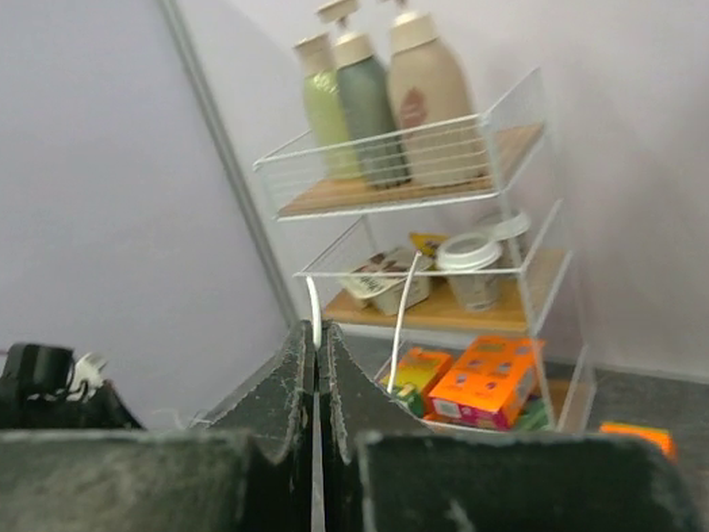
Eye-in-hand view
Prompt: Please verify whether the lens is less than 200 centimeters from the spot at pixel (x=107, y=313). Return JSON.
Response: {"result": true}

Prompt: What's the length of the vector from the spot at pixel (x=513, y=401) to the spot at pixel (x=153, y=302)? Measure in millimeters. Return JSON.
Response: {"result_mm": 712}

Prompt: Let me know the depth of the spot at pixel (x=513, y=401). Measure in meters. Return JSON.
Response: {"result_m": 0.688}

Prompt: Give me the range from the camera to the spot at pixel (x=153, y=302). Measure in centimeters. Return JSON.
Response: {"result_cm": 104.3}

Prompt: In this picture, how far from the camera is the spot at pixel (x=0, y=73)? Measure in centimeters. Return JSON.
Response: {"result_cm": 82.5}

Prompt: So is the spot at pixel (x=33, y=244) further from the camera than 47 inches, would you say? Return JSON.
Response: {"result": false}

